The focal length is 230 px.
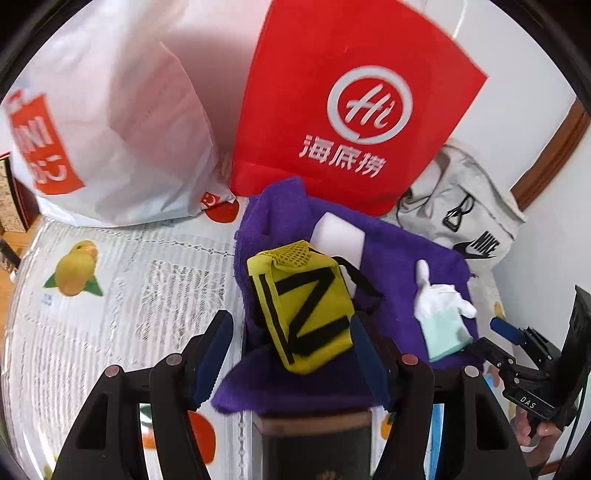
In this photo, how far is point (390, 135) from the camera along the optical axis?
0.194 meters

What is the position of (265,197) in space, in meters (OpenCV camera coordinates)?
(-0.027, -0.061, 0.228)

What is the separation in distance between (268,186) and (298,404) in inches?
8.21

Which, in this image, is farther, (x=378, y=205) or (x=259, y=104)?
(x=378, y=205)

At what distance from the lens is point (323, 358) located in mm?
165

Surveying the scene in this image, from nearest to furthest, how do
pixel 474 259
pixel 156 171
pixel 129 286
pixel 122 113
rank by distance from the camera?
pixel 122 113 → pixel 156 171 → pixel 129 286 → pixel 474 259

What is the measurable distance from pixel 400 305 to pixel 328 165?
0.620 ft

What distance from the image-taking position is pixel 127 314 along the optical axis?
160 millimetres

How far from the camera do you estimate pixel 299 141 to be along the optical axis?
20.6 centimetres

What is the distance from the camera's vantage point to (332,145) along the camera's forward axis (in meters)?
0.209

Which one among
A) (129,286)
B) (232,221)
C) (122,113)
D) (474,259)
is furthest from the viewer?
(474,259)

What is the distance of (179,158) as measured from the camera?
16.6 cm

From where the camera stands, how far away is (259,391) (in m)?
0.135

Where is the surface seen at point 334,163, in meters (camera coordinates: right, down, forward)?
(0.046, -0.101, 0.229)

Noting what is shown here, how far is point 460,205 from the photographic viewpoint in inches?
10.42

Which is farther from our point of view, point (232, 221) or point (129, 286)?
point (232, 221)

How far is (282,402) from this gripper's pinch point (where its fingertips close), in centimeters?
6.7

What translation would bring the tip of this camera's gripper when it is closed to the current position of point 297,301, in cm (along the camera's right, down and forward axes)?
(0.5, 0.1, 4.8)

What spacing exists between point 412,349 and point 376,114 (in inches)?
10.27

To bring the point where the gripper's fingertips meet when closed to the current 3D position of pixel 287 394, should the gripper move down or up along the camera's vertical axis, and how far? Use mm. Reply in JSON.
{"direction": "down", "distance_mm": 72}

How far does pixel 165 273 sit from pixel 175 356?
5.64 inches

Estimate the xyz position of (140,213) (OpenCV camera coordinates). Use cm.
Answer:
(-14.2, -4.0, 17.6)

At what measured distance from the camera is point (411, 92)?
0.149 metres

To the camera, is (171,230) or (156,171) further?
(171,230)

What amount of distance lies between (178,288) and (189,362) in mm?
137

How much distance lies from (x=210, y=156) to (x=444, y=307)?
0.332 m

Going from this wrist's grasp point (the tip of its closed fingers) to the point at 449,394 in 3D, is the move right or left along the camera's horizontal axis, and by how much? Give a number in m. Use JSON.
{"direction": "right", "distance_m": 0.058}
